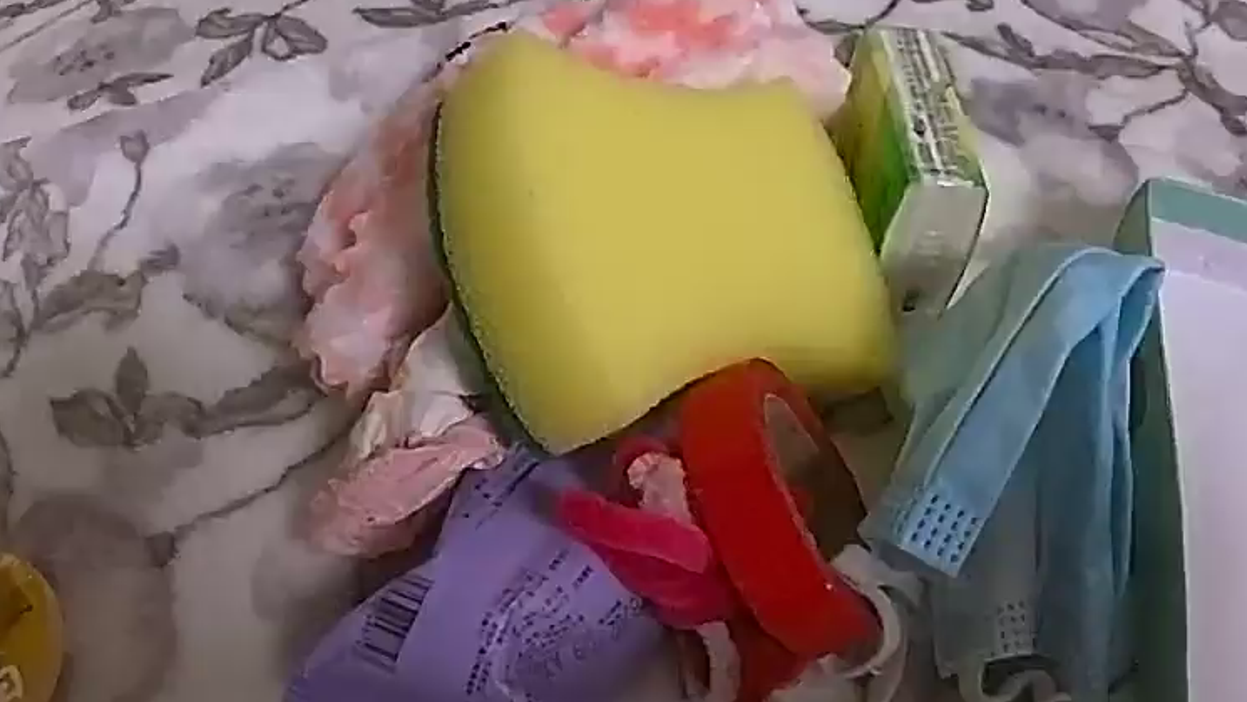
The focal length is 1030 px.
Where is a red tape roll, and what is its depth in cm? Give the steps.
Position in the image: (770, 483)
Endpoints: (710, 376), (854, 648)
Size in the image = √((854 - 710)² + (648 - 376)²) = 308 px
True size ≈ 5.6 cm
Depth = focal length · true size / size in the image = 1030 · 5.6 / 308 = 18.7 cm
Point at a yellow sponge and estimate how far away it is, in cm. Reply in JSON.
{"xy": [631, 233], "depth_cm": 17.6}
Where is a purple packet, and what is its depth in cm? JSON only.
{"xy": [472, 672], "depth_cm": 17.4}
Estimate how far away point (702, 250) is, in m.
0.18
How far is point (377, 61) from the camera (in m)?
0.28
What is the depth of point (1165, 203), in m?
0.24
